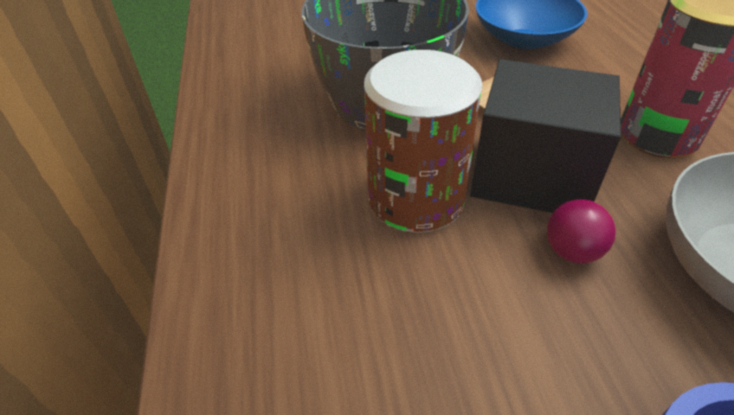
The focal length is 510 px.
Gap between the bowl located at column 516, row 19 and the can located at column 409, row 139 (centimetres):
18.9
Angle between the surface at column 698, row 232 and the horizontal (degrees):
30
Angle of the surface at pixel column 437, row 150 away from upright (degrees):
0
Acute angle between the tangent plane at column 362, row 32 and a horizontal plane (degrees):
77
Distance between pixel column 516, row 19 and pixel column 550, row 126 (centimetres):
30.4
